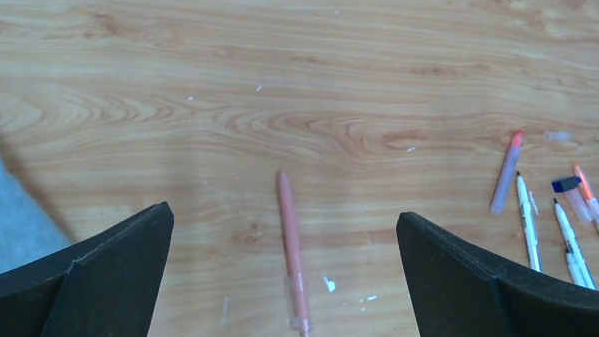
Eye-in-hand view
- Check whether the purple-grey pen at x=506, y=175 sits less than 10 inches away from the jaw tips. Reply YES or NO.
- NO
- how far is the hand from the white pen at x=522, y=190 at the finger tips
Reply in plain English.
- 14.5 inches.
